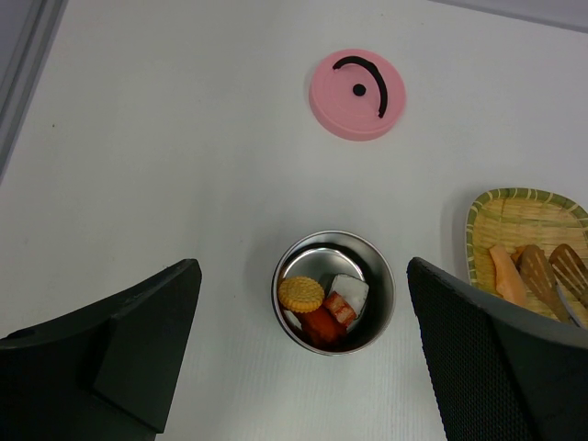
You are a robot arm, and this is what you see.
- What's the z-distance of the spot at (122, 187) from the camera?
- Roughly 40.3cm.
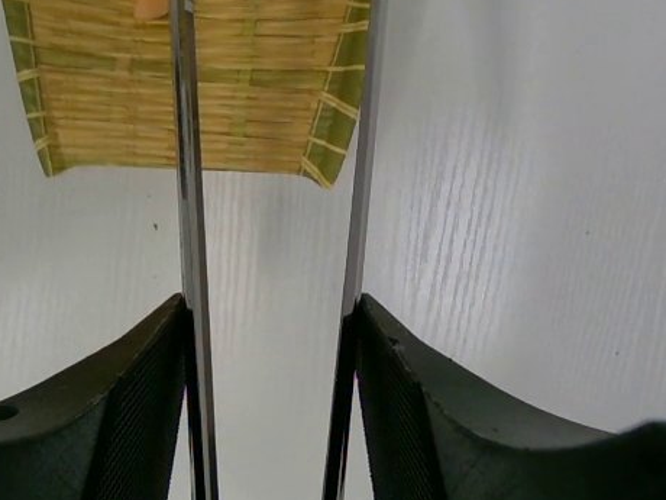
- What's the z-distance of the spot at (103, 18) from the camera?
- Roughly 22.9cm.
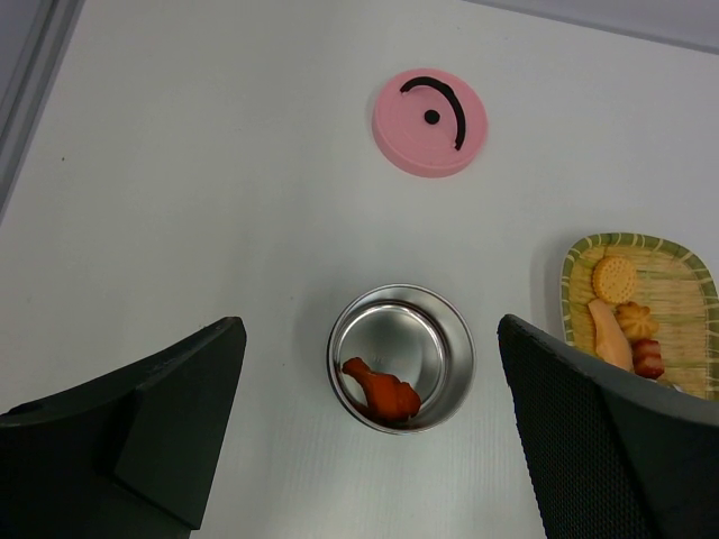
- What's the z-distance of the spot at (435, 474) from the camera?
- Roughly 38.3cm.
